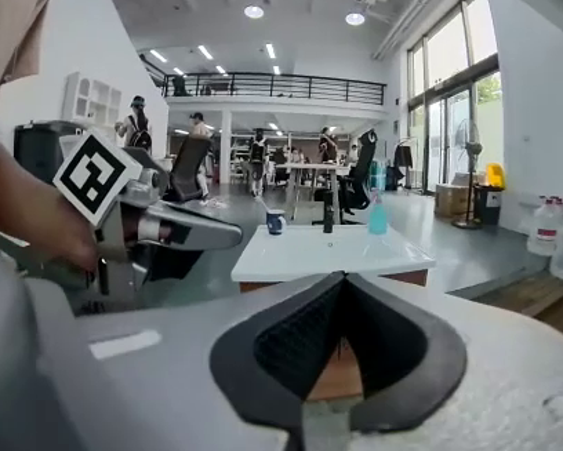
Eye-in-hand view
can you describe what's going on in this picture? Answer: it's a big, bright indoor workspace with a high ceiling, tall windows and a railed upper level, and several people are in the background. up close there's a dark gripper in front of a white table with a few items on it, and on the left an arm is by a grey device with a black and white square marker.
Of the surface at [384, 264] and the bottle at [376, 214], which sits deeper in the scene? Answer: The bottle at [376, 214] is further away.
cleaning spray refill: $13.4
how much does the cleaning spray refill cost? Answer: the cleaning spray refill costs $13.4.
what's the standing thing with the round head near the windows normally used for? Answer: blowing air to cool people
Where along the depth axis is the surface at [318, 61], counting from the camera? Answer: That's 5.34 m.
